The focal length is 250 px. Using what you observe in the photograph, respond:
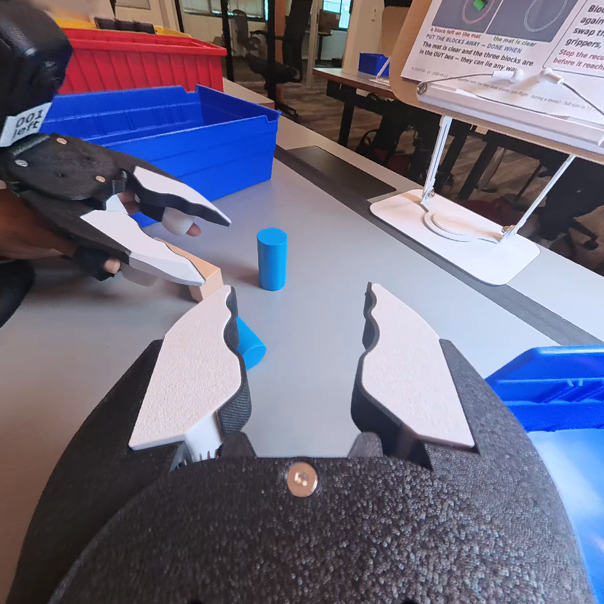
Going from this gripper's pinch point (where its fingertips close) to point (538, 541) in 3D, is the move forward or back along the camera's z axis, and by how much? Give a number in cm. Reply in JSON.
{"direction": "back", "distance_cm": 10.0}

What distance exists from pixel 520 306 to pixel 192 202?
0.379 metres

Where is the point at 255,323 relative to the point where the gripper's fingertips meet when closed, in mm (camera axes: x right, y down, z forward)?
(-45, 29, 105)

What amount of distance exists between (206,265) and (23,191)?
0.426 ft

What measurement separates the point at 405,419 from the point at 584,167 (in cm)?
194.4

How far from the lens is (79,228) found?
17.7 centimetres

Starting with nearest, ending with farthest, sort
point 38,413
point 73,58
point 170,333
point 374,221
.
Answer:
point 170,333 < point 38,413 < point 374,221 < point 73,58

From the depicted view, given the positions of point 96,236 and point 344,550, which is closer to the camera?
point 344,550

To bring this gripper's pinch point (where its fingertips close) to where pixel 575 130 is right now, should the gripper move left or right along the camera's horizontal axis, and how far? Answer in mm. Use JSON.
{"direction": "right", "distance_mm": 243}

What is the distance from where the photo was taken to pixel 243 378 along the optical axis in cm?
7.5

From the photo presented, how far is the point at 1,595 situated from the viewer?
125 millimetres

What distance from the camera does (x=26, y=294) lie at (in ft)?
0.808

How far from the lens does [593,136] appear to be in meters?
0.218

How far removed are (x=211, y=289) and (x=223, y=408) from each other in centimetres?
19.6

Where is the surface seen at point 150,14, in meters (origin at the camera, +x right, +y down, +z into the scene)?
(-2.750, -5.212, 4.601)

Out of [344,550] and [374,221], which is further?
[374,221]

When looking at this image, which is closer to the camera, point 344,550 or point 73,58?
point 344,550

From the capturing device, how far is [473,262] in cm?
34.2

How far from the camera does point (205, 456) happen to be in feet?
0.220

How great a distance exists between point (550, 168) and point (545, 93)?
1.691m

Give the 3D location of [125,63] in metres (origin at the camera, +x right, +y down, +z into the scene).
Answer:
(-0.407, -0.548, 0.582)

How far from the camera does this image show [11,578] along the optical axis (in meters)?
0.129

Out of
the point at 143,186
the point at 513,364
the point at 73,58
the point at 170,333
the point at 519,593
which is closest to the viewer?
the point at 519,593

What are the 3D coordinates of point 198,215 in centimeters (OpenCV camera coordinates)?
(-10.4, -8.8, 25.7)

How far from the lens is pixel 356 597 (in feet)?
0.121

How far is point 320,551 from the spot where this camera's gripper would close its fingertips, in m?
0.114

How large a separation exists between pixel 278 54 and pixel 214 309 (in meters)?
4.314
